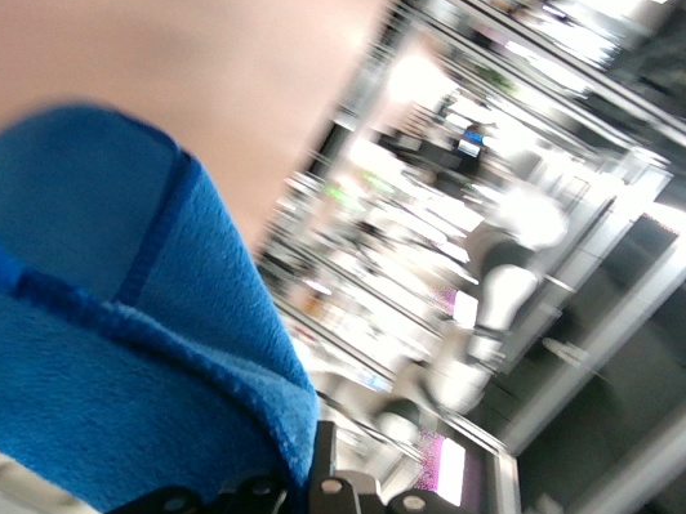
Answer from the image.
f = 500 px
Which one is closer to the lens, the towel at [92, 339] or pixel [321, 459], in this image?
It's pixel [321, 459].
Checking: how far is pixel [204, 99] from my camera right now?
Its depth is about 738 mm.
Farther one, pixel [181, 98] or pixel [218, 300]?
Pixel [181, 98] is more distant.
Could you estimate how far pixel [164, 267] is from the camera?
Depth: 218 mm.
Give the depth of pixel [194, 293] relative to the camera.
Depth: 218 mm.
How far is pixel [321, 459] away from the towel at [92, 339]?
Looks like 96 mm.
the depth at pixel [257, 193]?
Roughly 1049 mm.
